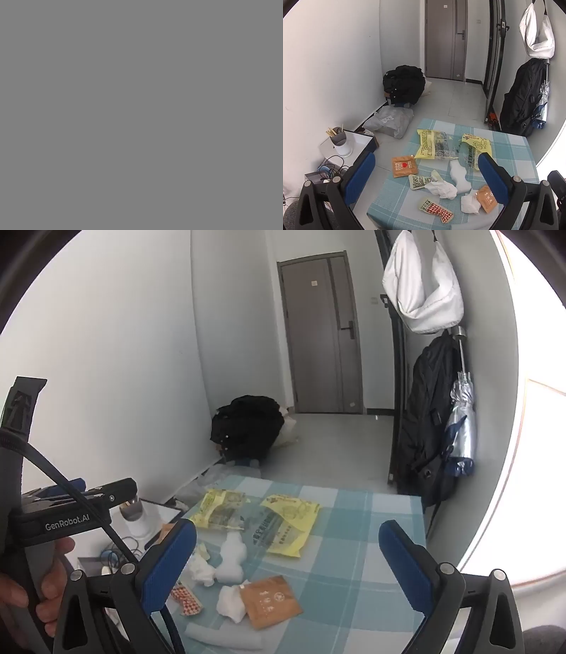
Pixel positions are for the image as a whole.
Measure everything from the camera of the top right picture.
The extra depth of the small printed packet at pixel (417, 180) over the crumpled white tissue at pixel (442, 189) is 3.6 centimetres.
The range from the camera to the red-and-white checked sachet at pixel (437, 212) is 18.8 centimetres.
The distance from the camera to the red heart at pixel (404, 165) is 29.4 centimetres.
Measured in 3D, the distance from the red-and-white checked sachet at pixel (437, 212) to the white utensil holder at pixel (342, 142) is 67.7 centimetres.
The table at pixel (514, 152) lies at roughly 31.1 centimetres from the camera.
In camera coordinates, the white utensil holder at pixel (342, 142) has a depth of 60.9 centimetres.
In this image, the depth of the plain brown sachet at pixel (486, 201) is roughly 19.4 centimetres.
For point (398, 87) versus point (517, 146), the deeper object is point (398, 87).
